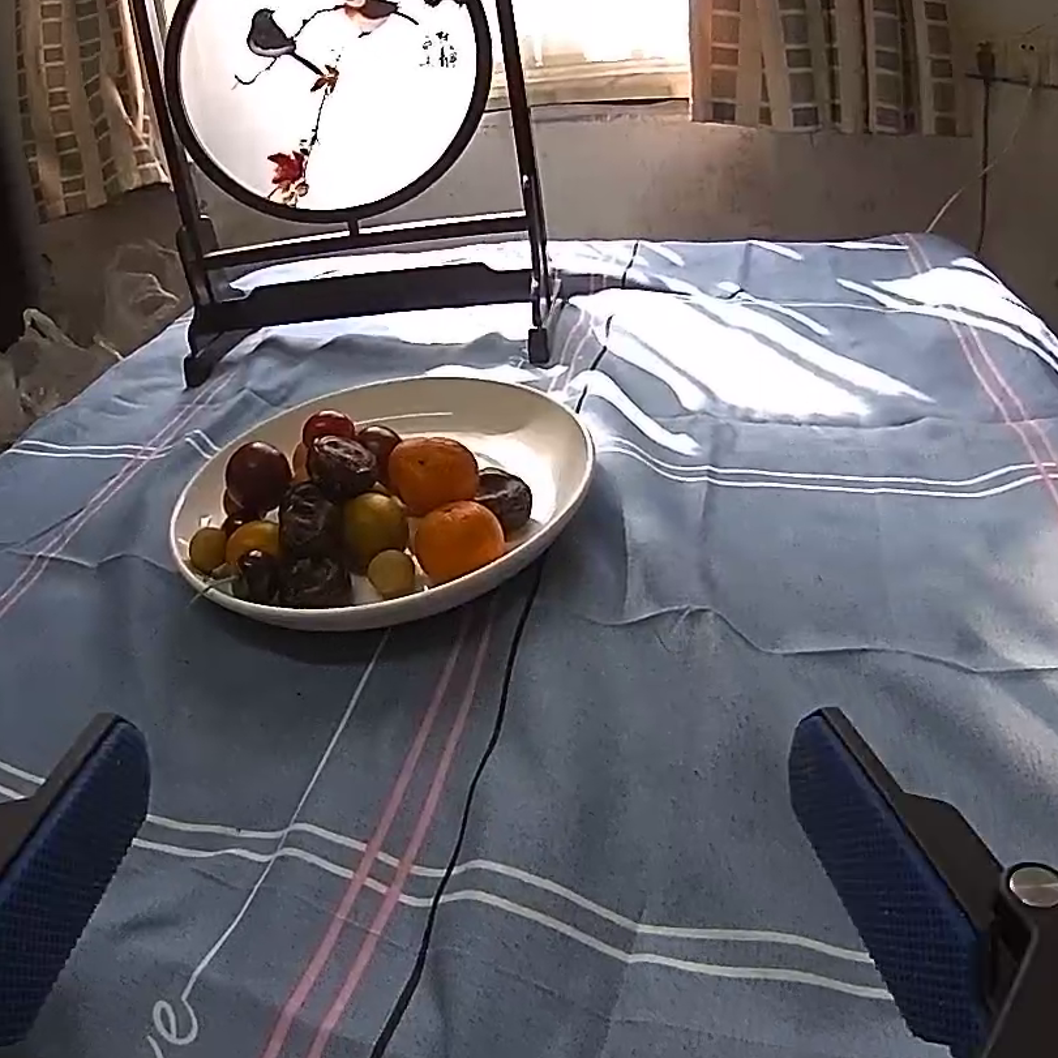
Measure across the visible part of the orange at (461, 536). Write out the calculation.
Actual size ≈ 4.5 cm
Edges: (416, 558), (497, 519)
Apparent size = √((497 − 416)² + (558 − 519)²) = 90 px
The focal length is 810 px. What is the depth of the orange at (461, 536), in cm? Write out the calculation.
Depth = focal length × actual size ÷ apparent size = 810 × 4.5 ÷ 90 = 40.5 cm
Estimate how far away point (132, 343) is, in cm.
141.7
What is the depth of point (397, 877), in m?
0.27
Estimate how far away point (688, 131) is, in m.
1.22
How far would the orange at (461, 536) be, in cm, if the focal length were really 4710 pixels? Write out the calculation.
Depth = focal length × actual size ÷ apparent size = 4710 × 4.5 ÷ 90 = 235.5 cm
